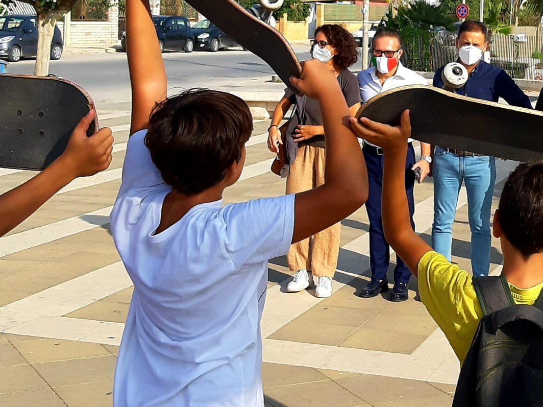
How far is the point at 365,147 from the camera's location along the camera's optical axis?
7.81m

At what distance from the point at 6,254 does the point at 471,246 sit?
3679 millimetres

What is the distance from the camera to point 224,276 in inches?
88.3

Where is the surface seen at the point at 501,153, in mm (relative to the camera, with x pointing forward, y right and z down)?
(2306, 499, -108)

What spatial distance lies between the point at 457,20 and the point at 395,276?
2636cm

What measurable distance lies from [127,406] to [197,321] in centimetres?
26

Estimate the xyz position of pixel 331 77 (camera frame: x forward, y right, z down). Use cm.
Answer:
(223, 13, -26)

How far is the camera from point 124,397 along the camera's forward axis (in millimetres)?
2391

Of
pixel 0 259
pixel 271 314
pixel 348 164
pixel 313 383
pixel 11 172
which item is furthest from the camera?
pixel 11 172

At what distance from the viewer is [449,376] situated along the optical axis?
5698 millimetres

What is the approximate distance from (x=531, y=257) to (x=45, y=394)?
350 centimetres

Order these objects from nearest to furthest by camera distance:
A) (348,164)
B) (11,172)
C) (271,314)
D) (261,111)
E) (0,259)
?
(348,164) < (271,314) < (0,259) < (11,172) < (261,111)

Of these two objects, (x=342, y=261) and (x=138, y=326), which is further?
(x=342, y=261)

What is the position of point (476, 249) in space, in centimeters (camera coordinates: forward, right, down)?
(725, 140, 32)

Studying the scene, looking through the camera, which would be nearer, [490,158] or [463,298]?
[463,298]

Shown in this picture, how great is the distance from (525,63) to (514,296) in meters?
30.5

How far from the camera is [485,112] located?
2.24 metres

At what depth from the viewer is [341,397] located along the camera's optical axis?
537 centimetres

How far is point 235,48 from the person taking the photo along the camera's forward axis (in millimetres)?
47192

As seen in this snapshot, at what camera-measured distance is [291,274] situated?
803cm

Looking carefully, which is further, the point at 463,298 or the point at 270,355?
the point at 270,355

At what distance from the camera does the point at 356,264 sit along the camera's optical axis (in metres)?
8.43

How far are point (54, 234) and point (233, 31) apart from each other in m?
7.21
